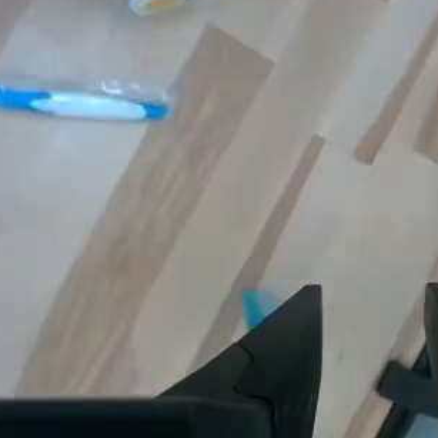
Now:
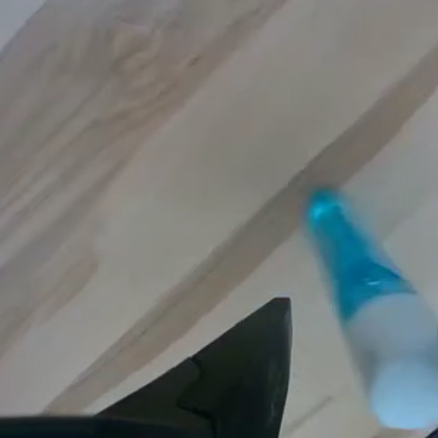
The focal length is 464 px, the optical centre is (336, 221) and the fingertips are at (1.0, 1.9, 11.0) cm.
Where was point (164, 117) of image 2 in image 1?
[152, 281]
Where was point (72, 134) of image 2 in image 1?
[107, 308]
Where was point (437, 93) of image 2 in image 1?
[289, 222]
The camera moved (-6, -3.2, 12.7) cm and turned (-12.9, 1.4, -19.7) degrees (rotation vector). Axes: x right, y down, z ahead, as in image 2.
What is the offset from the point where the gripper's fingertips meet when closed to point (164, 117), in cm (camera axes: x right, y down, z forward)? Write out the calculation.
In image 1: (152, 281)
Lens distortion: small, but the parallax is too slight for a reliable depth
Estimated depth ~ 15.0 cm
Right of the camera = (x - centre x) * depth / focal length = (164 - 336) * 15.0 / 464 = -5.6 cm
Down from the camera = (y - centre y) * depth / focal length = (117 - 221) * 15.0 / 464 = -3.4 cm
Offset = (right, down, depth) - fingertips = (-5.6, -3.4, 15.0) - (1.0, 1.9, 11.0) = (-6.6, -5.3, 4.0) cm
Would closing now pinch that exact spot? no
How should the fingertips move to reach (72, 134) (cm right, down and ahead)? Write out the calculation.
In image 1: (107, 308)
Lens distortion: small, but the parallax is too slight for a reliable depth
Estimated depth ~ 14.6 cm
Right of the camera = (x - centre x) * depth / focal length = (72 - 336) * 14.6 / 464 = -8.3 cm
Down from the camera = (y - centre y) * depth / focal length = (134 - 221) * 14.6 / 464 = -2.7 cm
Offset = (right, down, depth) - fingertips = (-8.3, -2.7, 14.6) - (1.0, 1.9, 11.0) = (-9.3, -4.6, 3.6) cm
Would closing now pinch that exact spot? no
